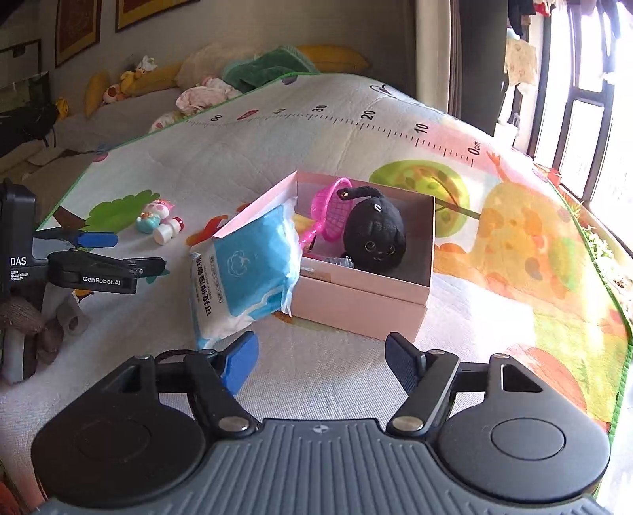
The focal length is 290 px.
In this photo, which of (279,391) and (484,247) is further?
(484,247)

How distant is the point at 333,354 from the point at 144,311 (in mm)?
196

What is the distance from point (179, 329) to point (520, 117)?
389.0cm

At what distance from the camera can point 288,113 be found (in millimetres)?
535

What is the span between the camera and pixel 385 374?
0.224m

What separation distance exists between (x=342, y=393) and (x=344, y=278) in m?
0.089

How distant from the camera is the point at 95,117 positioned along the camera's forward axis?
1.198 m

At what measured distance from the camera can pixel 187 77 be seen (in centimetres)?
97.9

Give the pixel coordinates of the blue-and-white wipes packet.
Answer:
[245, 273]

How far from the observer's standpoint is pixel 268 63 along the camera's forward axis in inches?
34.58

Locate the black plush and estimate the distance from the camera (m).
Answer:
[374, 234], 0.290 m

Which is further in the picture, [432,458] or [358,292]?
[358,292]

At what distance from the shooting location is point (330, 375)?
8.81 inches

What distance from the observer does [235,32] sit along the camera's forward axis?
1.024 m

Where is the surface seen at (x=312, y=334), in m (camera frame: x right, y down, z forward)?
(-0.007, 0.060, 0.258)

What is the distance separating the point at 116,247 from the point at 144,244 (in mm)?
48

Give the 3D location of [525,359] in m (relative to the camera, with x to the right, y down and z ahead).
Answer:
(0.217, 0.098, 0.246)

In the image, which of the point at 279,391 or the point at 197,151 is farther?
the point at 197,151

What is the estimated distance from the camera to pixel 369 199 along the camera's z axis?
314mm
